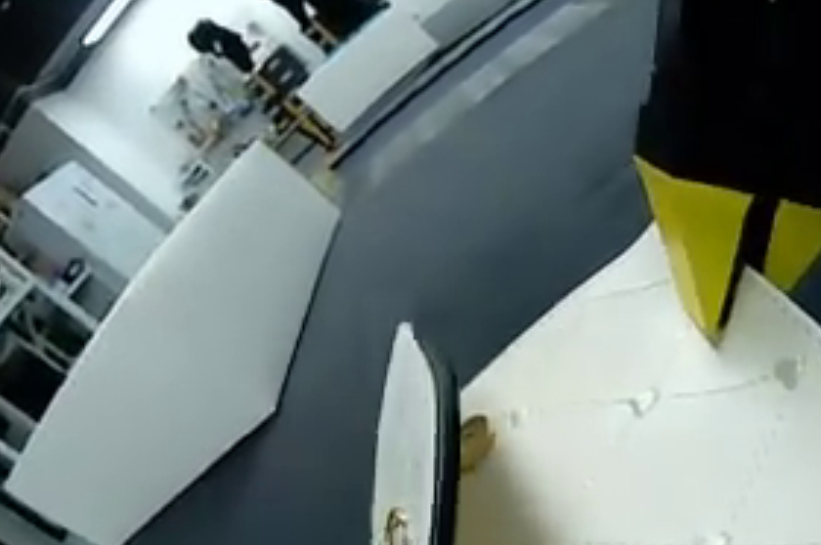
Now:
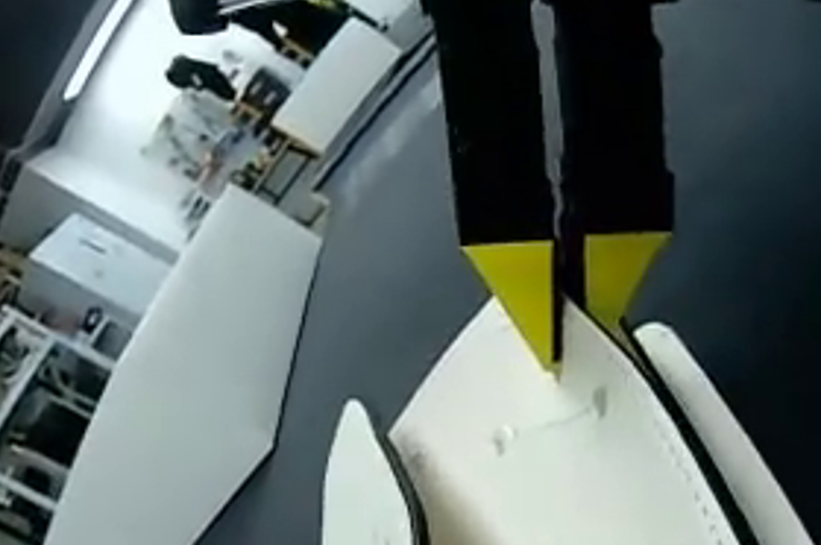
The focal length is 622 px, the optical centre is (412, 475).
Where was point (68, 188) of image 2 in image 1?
[71, 135]
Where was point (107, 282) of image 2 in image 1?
[94, 235]
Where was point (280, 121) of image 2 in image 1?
[294, 100]
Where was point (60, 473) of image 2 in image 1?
[20, 418]
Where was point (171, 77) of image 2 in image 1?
[193, 39]
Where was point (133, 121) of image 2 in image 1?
[146, 78]
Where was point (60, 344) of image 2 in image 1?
[38, 289]
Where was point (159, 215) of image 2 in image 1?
[156, 177]
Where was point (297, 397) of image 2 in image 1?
[307, 362]
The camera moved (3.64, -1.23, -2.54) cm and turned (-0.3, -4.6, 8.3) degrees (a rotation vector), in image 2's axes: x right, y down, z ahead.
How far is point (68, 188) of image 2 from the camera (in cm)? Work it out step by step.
Same point in image 1: (71, 135)
Lens distortion: too large to triangulate
Depth ≈ 450.2 cm
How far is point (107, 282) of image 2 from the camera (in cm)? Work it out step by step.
Same point in image 1: (94, 235)
Lens distortion: too large to triangulate
Depth ≈ 437.0 cm
